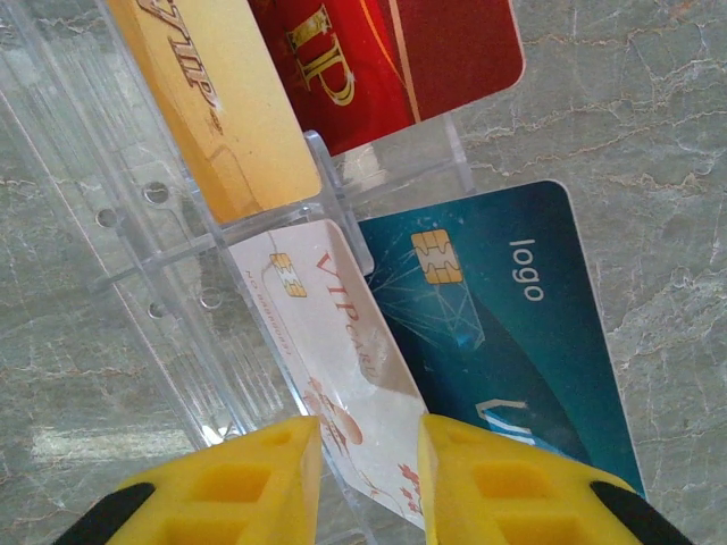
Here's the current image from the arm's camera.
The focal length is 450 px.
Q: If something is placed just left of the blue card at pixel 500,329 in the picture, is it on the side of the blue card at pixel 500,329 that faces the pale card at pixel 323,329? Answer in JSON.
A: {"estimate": "yes"}
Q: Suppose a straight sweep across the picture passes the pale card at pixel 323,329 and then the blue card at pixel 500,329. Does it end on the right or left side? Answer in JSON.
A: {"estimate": "right"}
